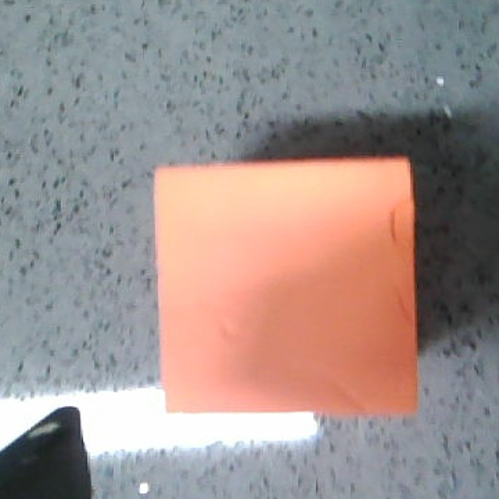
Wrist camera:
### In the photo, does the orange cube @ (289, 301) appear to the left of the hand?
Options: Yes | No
Yes

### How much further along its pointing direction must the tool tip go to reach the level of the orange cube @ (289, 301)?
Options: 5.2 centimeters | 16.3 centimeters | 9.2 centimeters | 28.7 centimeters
5.2 centimeters

